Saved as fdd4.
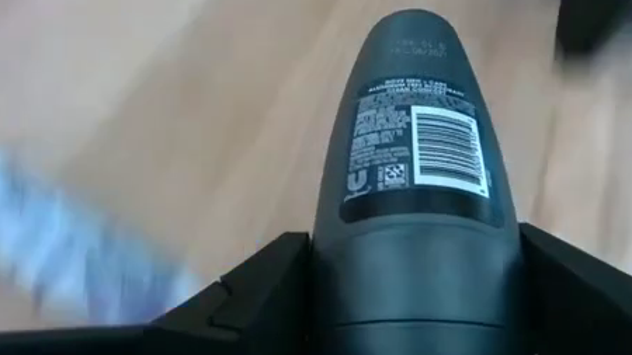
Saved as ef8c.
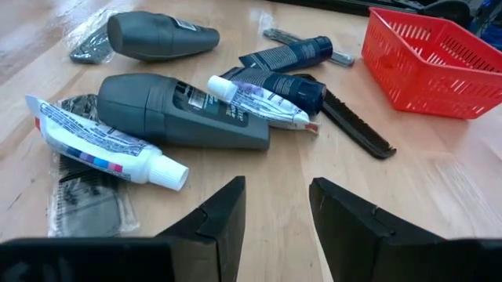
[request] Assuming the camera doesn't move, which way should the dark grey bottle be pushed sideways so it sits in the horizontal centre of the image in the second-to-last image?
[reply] Left.
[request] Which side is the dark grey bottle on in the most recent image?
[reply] Left.
